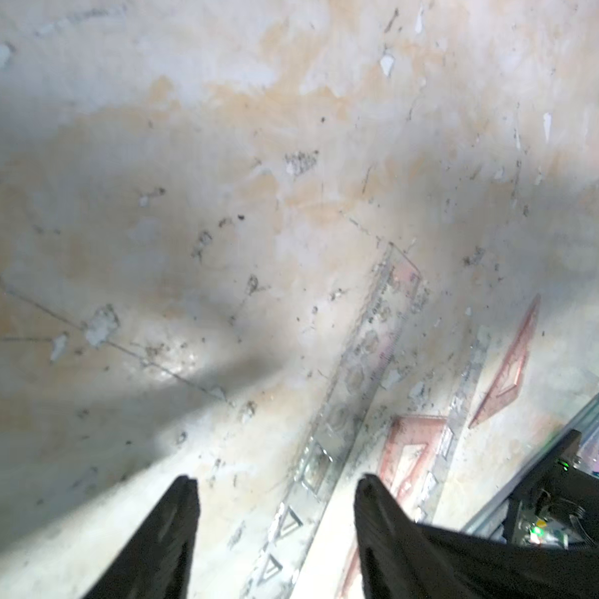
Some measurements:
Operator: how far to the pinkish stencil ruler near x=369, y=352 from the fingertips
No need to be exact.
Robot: 8 cm
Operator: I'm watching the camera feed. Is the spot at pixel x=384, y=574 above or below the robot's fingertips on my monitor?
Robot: below
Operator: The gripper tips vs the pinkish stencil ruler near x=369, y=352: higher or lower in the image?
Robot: lower
